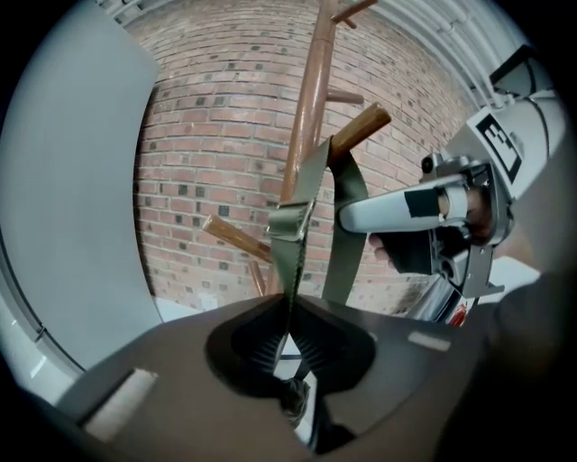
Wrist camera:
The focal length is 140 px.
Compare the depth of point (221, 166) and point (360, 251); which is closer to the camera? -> Point (360, 251)
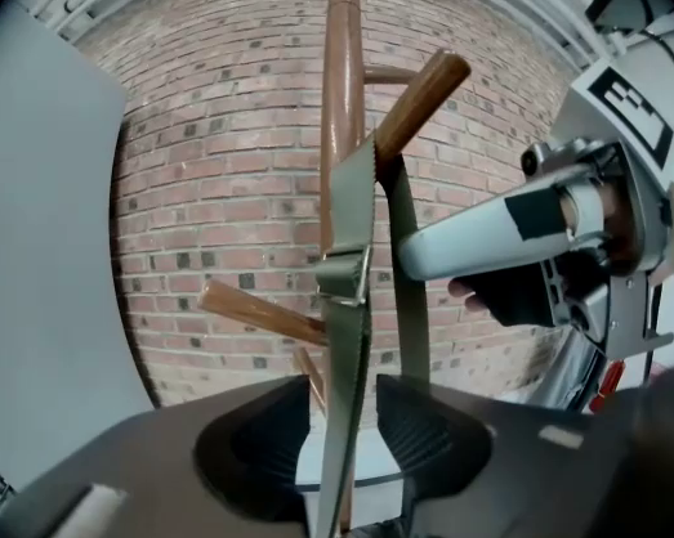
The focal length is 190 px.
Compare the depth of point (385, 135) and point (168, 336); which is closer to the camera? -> Point (385, 135)
